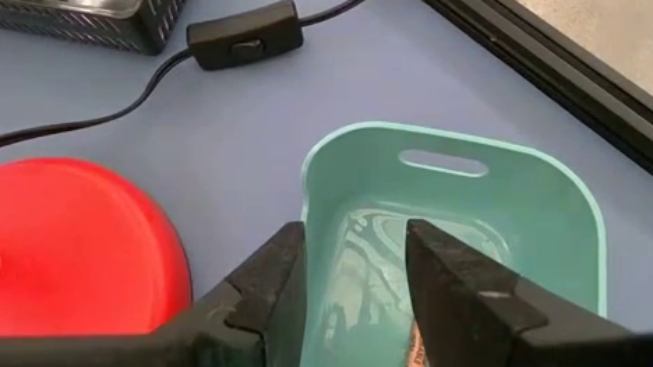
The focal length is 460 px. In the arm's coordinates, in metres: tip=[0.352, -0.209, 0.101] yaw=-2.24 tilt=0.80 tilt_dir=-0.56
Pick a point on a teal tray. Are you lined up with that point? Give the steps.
Teal tray: pixel (484, 186)
Where the gripper would land if lowered straight down: (362, 311)
Gap right in the picture ~ 0.052 m
Gap up in the picture ~ 0.044 m
Picture right, in the arm's axes = (cos(yaw), sin(yaw)) = (cos(-2.24), sin(-2.24)) = (-0.620, -0.784)
Picture up, in the arm's axes = (-sin(yaw), cos(yaw)) = (0.784, -0.620)
Move = gap right * picture right + gap up * picture up = 0.052 * (-0.620, -0.784) + 0.044 * (0.784, -0.620) = (0.002, -0.068) m
Goal = tip + move = (0.352, -0.209) + (0.002, -0.068) = (0.354, -0.277) m
Length of the move = sqrt(0.002**2 + (-0.068)**2) = 0.068 m
Lined up (within 0.02 m)? 0.068 >= 0.02, so no
